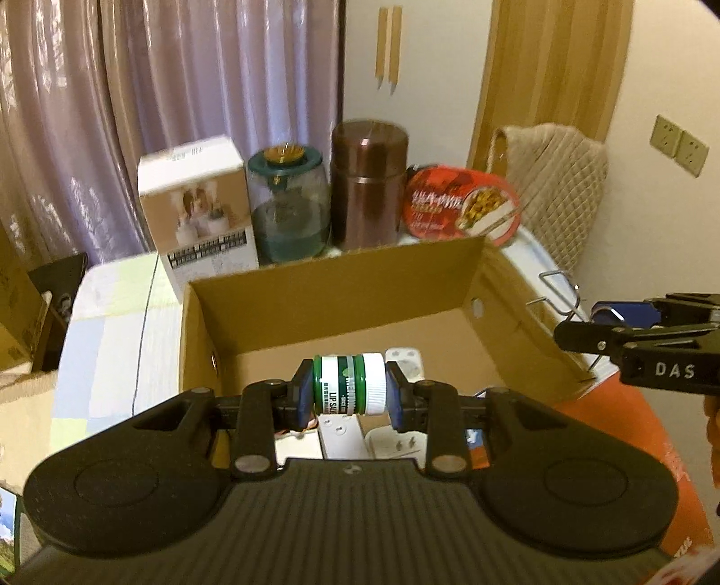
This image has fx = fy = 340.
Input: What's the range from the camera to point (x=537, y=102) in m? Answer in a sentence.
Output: The depth is 0.533 m.
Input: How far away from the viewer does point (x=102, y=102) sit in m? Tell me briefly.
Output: Estimated at 0.814 m.
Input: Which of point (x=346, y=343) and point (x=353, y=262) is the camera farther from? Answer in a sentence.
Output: Point (x=346, y=343) lies farther out.
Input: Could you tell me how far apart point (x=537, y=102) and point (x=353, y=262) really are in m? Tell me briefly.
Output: About 0.553 m apart.
